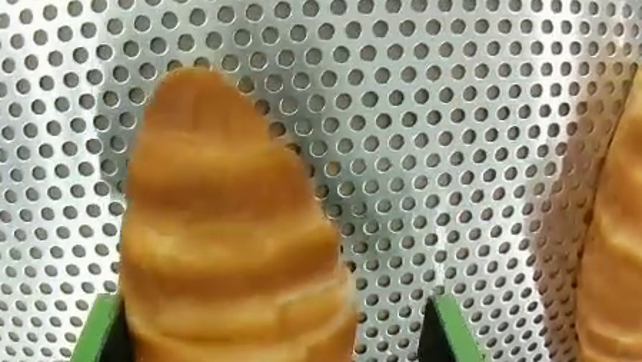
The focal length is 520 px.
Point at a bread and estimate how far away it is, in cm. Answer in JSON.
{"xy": [236, 285], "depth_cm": 12.1}
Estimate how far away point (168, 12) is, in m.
0.141
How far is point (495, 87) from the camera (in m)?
0.154
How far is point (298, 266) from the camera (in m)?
0.126
